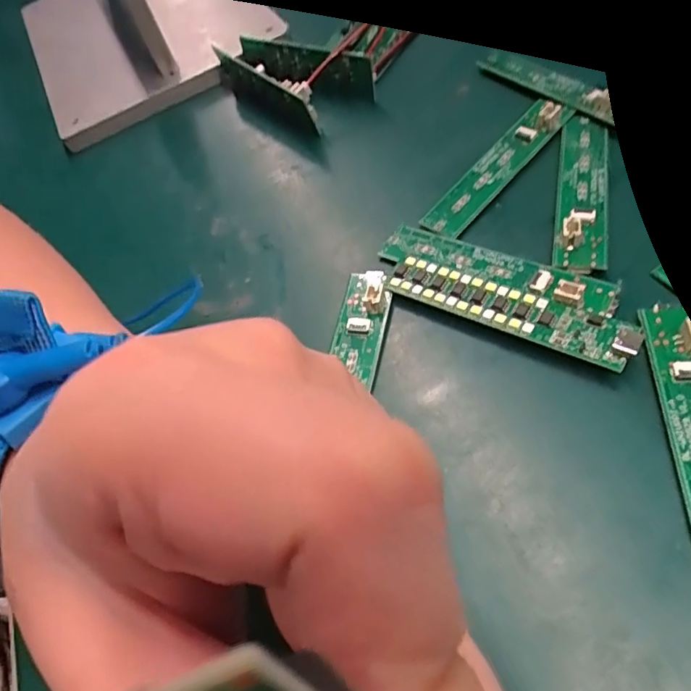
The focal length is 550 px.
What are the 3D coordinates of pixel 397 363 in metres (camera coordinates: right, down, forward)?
(0.018, 0.006, 0.186)

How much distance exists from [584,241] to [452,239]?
46 millimetres

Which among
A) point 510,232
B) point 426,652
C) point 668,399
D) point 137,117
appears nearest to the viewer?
point 426,652

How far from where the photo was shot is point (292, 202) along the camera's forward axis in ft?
0.792

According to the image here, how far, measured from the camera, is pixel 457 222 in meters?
0.213

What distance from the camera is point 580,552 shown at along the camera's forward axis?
143mm

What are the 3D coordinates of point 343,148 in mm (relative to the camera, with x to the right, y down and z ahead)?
(-1, -93, 259)

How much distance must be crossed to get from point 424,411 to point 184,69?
269 mm

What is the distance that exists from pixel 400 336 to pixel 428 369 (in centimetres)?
1.7

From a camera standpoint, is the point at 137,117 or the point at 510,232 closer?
the point at 510,232

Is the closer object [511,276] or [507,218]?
[511,276]

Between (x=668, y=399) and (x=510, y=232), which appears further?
(x=510, y=232)

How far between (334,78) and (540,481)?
0.691 feet

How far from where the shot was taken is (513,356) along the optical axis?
17.5 centimetres

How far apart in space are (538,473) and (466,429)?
24 mm

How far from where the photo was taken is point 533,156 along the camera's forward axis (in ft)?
0.731

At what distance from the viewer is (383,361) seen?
0.611ft

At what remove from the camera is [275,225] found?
231 millimetres

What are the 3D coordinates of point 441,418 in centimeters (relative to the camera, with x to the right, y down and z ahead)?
(3.0, 2.3, 17.1)

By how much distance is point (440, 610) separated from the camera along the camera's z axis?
5.1 cm

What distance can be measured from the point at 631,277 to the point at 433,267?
66mm

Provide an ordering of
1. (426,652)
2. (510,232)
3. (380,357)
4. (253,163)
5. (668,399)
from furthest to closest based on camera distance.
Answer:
(253,163) → (510,232) → (380,357) → (668,399) → (426,652)

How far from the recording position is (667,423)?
0.503 ft
